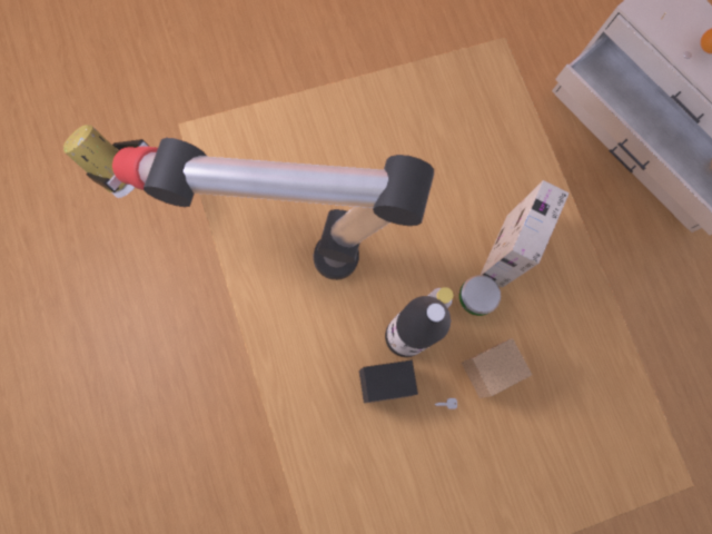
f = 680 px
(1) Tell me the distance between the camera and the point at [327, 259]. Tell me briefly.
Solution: About 1.40 meters.
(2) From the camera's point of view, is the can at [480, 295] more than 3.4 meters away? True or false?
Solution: False
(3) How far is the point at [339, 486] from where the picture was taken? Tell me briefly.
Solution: About 1.36 meters from the camera.
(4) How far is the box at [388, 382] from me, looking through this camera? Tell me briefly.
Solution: Depth: 1.33 meters.
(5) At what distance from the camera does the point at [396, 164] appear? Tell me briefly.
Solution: 0.98 meters or so.
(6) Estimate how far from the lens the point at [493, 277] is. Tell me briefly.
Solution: The camera is 1.46 meters from the point at [493, 277].
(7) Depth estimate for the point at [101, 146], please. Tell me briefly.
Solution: It's about 1.22 meters away.
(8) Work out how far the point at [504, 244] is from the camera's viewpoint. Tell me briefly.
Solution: That's 1.39 meters.
